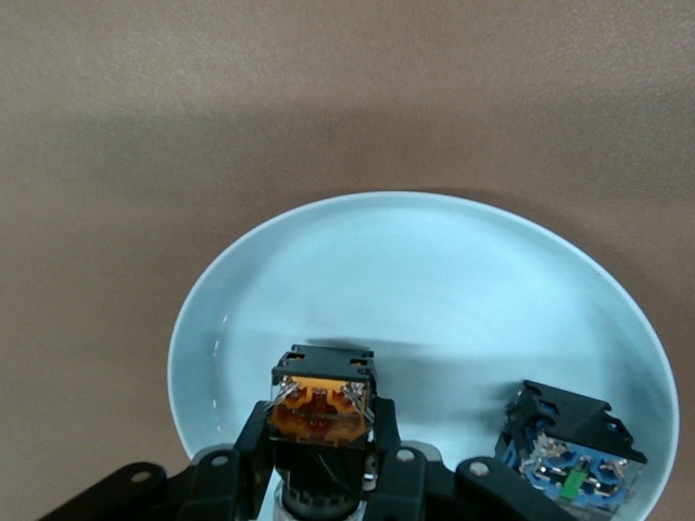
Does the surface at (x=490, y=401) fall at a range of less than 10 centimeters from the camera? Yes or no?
No
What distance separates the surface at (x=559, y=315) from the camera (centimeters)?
About 14.4 centimeters from the camera.
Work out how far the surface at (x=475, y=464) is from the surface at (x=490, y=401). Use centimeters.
The distance is about 5.6 centimeters.
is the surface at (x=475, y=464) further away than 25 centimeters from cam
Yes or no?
No
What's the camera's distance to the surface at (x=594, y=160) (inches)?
That's 5.1 inches.
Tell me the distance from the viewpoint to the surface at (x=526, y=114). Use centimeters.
It's 12.8 centimeters away.
